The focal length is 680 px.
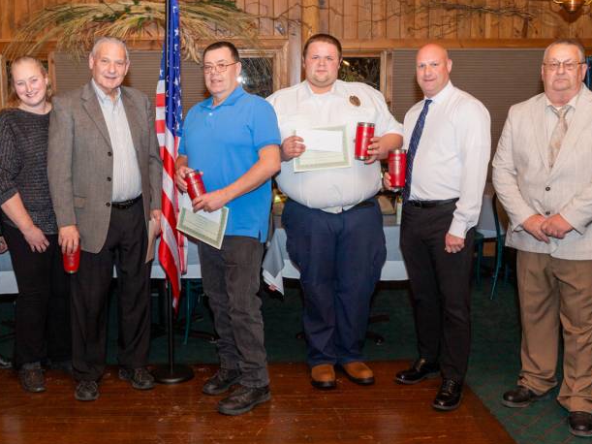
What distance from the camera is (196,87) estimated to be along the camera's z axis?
7.01 metres

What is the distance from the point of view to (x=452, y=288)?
321cm

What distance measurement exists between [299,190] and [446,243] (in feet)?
2.38

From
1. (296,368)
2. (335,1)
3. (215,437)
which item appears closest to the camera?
(215,437)

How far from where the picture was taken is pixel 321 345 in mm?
3493

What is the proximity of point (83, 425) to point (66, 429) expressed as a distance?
0.26 feet

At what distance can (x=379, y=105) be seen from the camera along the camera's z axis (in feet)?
11.1

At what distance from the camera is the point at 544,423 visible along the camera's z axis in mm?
3178

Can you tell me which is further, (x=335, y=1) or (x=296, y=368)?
(x=335, y=1)

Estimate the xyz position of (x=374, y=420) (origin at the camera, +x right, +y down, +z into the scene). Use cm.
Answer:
(35, 89, 309)

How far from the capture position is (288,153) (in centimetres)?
315

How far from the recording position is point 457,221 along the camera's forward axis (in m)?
3.07

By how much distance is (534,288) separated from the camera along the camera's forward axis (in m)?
3.25

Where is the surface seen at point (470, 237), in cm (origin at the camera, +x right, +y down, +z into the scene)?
(80, 7, 316)

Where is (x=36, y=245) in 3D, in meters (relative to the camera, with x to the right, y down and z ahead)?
(-1.23, 0.11, 3.17)

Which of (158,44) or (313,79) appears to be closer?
(313,79)

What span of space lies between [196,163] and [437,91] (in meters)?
1.17

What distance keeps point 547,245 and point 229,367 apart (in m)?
1.60

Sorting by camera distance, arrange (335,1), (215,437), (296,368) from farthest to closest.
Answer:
(335,1) → (296,368) → (215,437)

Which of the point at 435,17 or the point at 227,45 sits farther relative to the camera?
the point at 435,17

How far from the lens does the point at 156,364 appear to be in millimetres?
3817

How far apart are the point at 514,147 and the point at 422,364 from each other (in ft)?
3.87

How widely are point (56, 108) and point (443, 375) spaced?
2213 millimetres
